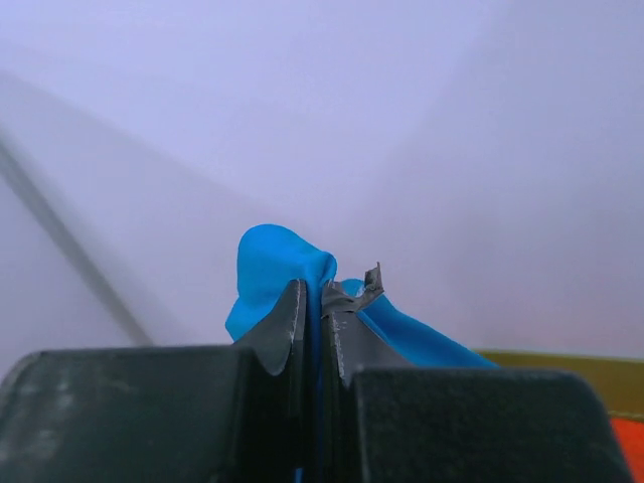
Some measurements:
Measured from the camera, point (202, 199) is 66 centimetres away.
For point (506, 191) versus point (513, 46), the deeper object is point (506, 191).
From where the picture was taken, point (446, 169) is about 47 centimetres away.
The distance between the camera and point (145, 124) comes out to 62 centimetres.
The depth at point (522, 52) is 38 centimetres.
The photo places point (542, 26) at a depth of 36 centimetres.
